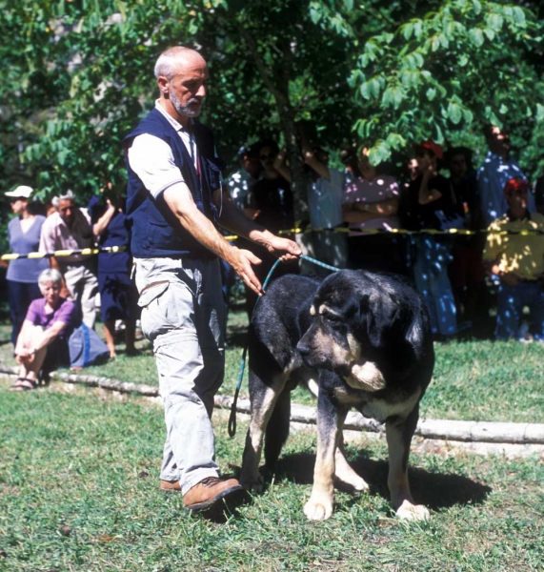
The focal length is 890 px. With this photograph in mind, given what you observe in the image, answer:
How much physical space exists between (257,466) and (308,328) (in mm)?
986

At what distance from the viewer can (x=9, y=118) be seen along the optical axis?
18328mm

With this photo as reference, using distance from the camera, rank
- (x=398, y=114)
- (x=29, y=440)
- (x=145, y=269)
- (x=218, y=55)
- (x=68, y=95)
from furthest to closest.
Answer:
(x=68, y=95) → (x=218, y=55) → (x=398, y=114) → (x=29, y=440) → (x=145, y=269)

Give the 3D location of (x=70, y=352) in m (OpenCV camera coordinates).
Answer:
(-2.28, 0.75, 10.06)

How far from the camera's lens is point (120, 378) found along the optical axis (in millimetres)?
8734

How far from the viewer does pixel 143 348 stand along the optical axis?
11.5 metres

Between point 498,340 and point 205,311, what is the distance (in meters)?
5.33

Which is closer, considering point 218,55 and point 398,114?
point 398,114

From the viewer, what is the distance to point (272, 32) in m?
9.84

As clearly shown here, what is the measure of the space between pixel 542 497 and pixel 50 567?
2579mm

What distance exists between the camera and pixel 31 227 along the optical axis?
1118 centimetres

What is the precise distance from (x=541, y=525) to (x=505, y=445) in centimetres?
150

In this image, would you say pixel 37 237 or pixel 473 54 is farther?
pixel 37 237

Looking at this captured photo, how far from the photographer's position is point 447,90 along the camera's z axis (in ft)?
28.4

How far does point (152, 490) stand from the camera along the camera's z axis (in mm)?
5168

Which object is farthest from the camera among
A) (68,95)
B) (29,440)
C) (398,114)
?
(68,95)

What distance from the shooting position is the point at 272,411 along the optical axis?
5211 mm

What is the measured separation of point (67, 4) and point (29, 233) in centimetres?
315

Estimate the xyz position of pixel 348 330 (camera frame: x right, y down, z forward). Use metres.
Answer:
(0.37, 0.21, 4.30)

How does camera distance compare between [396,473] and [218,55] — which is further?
[218,55]

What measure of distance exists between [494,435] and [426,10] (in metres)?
5.62

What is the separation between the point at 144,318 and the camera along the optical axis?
4.84 meters

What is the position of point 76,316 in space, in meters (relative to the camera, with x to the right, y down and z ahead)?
(-2.24, 0.36, 10.21)
